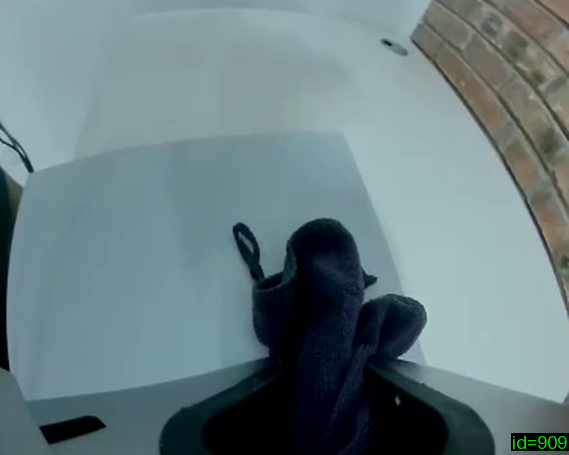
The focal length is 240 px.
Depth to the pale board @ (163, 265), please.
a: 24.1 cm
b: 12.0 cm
b
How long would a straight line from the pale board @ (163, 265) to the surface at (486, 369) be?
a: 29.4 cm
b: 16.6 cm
a
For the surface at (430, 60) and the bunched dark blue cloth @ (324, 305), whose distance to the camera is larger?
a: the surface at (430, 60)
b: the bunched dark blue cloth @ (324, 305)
a
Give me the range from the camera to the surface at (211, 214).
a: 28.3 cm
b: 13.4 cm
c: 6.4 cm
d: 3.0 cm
b
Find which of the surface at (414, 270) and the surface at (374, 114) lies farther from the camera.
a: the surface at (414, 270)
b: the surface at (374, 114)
b
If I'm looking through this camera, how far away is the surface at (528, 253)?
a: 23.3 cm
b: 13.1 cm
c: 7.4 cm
a
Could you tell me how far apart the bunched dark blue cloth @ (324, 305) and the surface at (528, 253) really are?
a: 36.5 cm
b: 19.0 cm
a
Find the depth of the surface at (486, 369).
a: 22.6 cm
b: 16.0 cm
b
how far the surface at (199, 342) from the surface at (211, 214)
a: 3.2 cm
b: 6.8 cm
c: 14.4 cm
b
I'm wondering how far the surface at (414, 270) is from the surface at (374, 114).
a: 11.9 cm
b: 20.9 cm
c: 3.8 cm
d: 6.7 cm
b
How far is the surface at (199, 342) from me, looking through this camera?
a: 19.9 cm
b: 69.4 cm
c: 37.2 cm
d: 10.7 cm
d
